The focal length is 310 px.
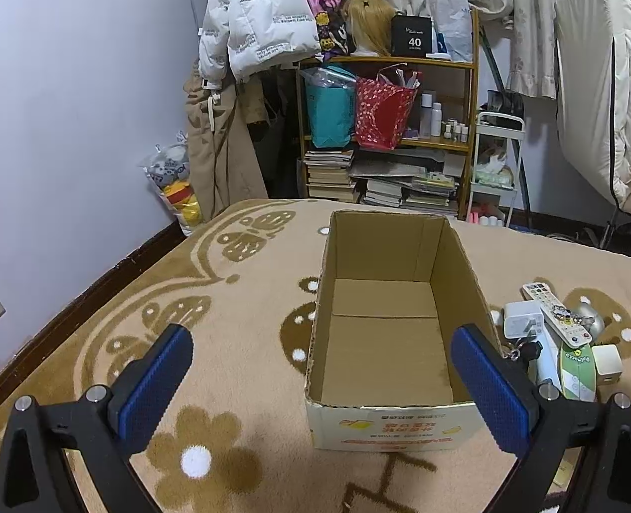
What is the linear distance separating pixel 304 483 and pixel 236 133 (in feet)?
3.854

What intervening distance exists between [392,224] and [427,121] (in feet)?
3.096

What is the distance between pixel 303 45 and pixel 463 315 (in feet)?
2.774

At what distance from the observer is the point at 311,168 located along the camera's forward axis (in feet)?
4.033

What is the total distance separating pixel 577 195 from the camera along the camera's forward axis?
110.2 centimetres

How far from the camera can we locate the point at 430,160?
115.5cm

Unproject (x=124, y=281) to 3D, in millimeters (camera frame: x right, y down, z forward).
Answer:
(-820, 120, 1137)

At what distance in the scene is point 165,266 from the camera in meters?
0.506

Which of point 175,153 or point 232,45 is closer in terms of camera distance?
point 232,45

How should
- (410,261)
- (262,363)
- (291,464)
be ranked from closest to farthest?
(291,464) < (262,363) < (410,261)

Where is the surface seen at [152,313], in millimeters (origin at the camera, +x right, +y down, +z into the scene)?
(-240, 87, 405)

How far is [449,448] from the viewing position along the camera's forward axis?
8.99 inches

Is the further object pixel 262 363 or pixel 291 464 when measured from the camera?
pixel 262 363

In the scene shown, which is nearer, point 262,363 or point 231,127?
point 262,363

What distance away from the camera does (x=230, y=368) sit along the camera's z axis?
12.69 inches

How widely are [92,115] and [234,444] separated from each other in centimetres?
118.7

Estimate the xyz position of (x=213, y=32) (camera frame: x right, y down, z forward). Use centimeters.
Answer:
(-35.4, -75.1, 79.7)

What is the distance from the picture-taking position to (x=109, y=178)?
98.4 centimetres

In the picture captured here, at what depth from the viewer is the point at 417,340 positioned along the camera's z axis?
33.8 cm

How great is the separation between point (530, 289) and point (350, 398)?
30.7 centimetres

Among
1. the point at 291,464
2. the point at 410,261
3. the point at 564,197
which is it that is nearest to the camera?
the point at 291,464

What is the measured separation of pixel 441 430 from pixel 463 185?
1.107 m

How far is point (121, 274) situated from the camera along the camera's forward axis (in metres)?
1.116
